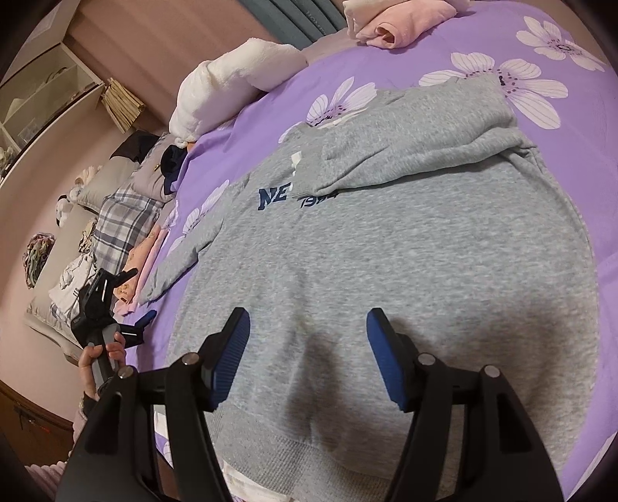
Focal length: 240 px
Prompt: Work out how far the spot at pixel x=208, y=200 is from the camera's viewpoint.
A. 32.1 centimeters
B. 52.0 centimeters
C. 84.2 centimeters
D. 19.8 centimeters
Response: B. 52.0 centimeters

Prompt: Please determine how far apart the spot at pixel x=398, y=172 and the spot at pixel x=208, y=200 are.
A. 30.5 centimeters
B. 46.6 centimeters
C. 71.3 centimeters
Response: B. 46.6 centimeters

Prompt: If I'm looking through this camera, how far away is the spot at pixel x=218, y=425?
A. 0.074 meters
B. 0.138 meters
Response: B. 0.138 meters

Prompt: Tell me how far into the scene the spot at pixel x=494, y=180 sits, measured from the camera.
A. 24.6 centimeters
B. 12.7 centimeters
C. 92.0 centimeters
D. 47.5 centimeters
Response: B. 12.7 centimeters

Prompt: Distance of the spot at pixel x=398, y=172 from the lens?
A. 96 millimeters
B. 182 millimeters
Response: B. 182 millimeters

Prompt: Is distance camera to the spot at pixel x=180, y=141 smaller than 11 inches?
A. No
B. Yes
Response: A. No

